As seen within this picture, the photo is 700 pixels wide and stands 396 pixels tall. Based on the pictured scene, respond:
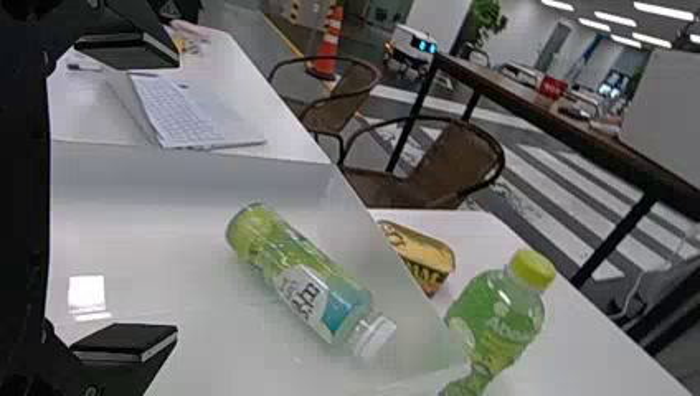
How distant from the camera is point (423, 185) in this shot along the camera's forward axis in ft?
5.111

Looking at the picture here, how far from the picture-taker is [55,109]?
706 millimetres

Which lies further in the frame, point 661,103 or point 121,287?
point 661,103

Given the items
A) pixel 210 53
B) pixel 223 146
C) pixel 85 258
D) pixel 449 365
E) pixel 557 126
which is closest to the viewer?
pixel 449 365

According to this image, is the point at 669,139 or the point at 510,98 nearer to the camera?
the point at 669,139

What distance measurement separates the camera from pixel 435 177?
1533 mm

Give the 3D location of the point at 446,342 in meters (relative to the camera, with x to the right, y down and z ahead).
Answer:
(0.070, 0.106, 0.259)

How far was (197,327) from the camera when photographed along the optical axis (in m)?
0.289

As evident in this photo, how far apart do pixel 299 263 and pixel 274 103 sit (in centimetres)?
89.5

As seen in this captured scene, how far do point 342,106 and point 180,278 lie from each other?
1652 mm

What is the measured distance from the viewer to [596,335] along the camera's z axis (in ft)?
1.542

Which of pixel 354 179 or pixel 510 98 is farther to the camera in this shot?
pixel 354 179

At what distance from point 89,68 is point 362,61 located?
1.376m

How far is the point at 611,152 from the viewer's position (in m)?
0.903

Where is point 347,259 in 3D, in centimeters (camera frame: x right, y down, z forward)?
(-0.3, 6.6, 37.6)

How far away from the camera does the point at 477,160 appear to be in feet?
4.684

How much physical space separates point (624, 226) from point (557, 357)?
125.2 cm

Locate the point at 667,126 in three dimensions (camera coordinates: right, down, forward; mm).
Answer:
(760, -169, 847)

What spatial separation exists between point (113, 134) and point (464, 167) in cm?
120.6

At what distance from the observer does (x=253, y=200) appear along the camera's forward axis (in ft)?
1.405

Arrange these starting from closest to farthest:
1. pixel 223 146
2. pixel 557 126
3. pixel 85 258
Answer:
pixel 85 258 → pixel 223 146 → pixel 557 126

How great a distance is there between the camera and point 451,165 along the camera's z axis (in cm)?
150.3

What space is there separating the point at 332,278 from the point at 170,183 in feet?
0.682
